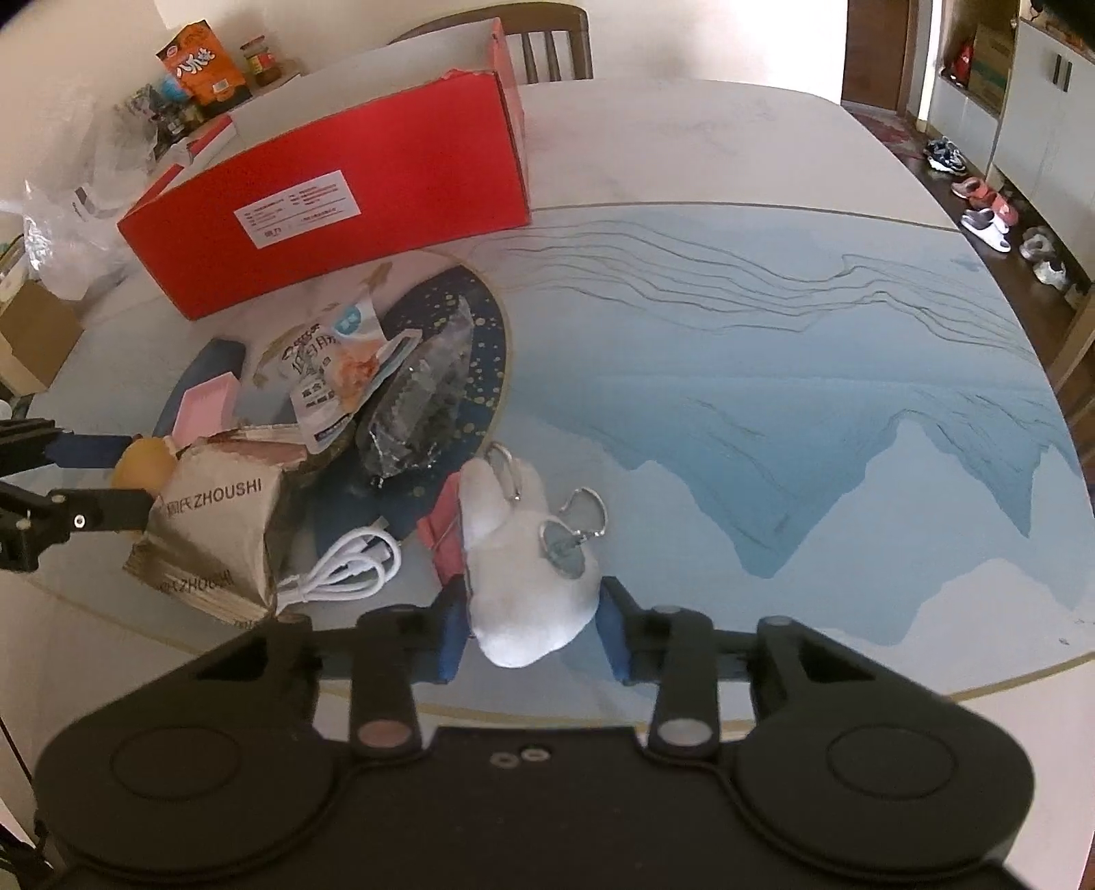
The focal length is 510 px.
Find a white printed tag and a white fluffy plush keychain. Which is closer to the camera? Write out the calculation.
White printed tag: at (317, 202), depth ≈ 25.9 cm
White fluffy plush keychain: at (534, 576), depth ≈ 12.6 cm
Depths: 12.6 < 25.9
Answer: white fluffy plush keychain
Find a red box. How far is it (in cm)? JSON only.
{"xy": [393, 149], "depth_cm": 23.5}
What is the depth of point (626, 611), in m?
0.102
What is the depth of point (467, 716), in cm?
16.0
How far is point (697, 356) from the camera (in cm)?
22.0
